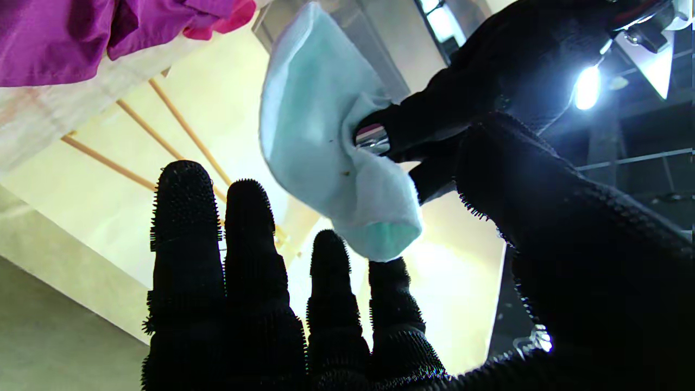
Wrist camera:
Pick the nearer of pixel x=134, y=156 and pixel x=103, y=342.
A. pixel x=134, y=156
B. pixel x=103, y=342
B
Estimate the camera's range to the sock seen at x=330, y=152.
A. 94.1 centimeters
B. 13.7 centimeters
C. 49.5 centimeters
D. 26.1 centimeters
B
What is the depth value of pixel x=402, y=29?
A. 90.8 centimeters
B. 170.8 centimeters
A
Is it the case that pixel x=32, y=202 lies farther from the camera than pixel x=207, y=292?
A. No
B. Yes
B
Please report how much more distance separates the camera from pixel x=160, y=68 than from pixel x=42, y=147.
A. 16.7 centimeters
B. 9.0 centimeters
B
